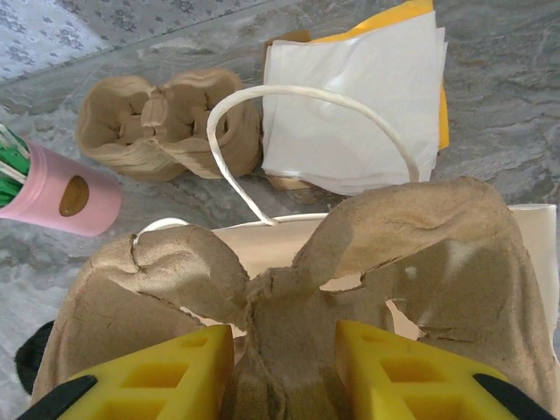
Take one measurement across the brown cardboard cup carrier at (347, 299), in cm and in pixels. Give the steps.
Physical size ~ 14.9 cm
Opposite edges: (63, 304), (540, 296)
Size in pixels = sqrt((540 - 63)**2 + (304 - 296)**2) = 477 px
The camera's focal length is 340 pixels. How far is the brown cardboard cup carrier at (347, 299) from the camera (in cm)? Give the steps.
Depth = focal length * physical size / size in pixels = 340 * 14.9 / 477 = 10.6 cm
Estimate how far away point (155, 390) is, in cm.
6.0
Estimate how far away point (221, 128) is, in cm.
41.1
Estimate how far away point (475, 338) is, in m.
0.109
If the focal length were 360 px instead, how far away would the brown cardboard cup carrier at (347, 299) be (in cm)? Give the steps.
Depth = focal length * physical size / size in pixels = 360 * 14.9 / 477 = 11.2 cm
